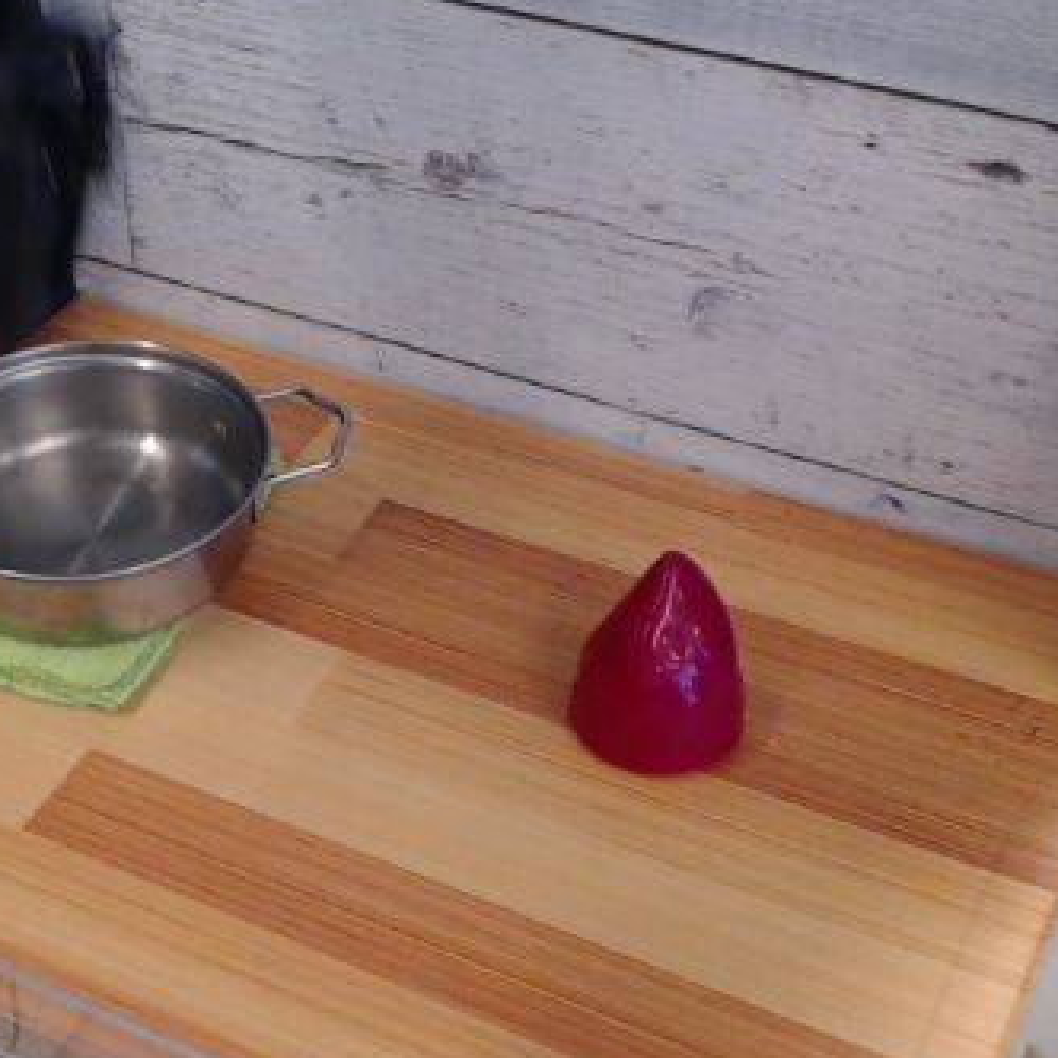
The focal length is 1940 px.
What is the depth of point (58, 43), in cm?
39.1
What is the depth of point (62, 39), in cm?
39.2
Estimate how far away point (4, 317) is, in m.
0.424
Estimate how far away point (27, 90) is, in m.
0.399
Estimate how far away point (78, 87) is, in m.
0.396
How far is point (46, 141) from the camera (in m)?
0.398
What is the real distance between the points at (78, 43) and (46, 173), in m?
0.027
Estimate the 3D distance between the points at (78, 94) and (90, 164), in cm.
1.4
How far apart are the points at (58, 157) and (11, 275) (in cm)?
2.7
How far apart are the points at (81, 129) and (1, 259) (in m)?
0.033
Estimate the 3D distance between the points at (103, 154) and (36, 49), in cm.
2.5
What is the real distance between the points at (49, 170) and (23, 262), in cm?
2.1
